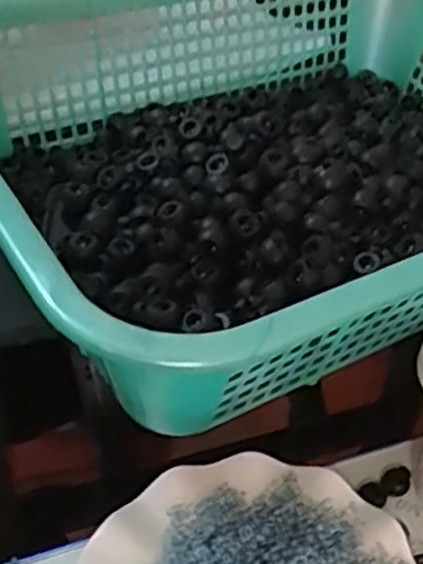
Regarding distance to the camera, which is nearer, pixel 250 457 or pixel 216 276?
pixel 216 276

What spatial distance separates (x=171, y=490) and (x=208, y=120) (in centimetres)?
22.1

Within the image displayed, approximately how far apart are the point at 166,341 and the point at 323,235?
0.471 feet

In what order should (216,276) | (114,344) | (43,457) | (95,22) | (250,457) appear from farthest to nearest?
(43,457) → (95,22) → (250,457) → (216,276) → (114,344)

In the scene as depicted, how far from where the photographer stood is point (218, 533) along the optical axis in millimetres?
410

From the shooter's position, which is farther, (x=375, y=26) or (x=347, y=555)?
(x=375, y=26)

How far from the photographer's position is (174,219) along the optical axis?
410mm

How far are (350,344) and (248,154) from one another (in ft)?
0.41

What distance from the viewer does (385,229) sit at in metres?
0.41

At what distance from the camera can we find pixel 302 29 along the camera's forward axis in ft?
1.89

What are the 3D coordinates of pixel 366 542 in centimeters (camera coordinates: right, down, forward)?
(8.8, 14.8, 41.1)

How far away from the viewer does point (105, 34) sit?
0.51 metres

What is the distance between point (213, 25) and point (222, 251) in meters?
0.21

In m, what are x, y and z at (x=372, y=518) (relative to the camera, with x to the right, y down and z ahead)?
(0.094, 0.138, 0.425)

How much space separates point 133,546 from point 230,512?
2.25 inches

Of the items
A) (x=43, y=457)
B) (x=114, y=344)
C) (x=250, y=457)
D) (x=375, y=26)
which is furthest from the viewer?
(x=43, y=457)

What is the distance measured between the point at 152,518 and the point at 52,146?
0.803 ft

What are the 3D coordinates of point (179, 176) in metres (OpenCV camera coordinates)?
(-0.017, -0.058, 0.438)

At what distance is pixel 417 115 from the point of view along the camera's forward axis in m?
0.56

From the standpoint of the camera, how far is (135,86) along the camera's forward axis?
1.730 ft

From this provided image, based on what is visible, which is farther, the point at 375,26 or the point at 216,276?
the point at 375,26

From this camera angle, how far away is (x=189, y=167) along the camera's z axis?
442 mm

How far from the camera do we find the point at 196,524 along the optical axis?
0.42m
